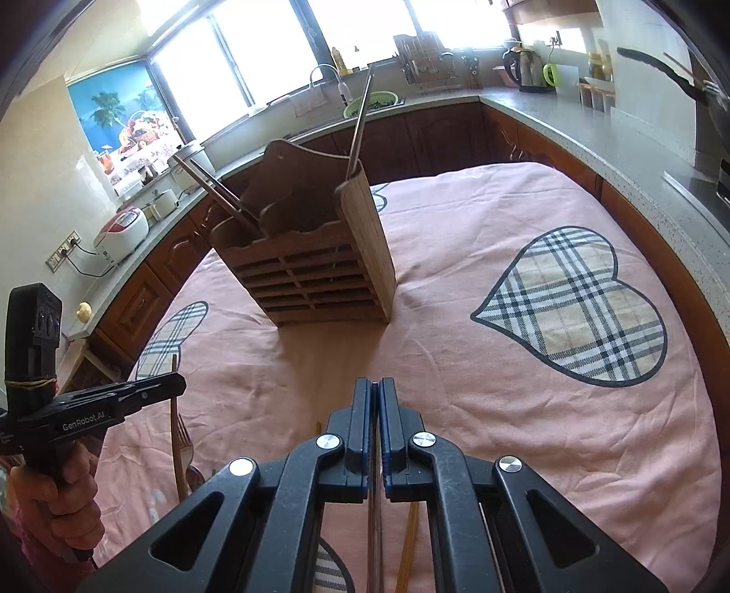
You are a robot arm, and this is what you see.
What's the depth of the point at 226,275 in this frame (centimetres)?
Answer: The distance from the camera to the point at 226,275 is 42.9 centimetres.
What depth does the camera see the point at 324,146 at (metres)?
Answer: The point at 324,146 is at a depth of 1.106 metres.
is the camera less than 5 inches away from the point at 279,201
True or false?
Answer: False.
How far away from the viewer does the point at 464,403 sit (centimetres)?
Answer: The estimated depth of the point at 464,403 from the camera is 18.2 centimetres.
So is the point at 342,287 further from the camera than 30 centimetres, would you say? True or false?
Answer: False.
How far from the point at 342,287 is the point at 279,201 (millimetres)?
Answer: Measured point to point, the point at 279,201 and the point at 342,287 are 90 millimetres apart.
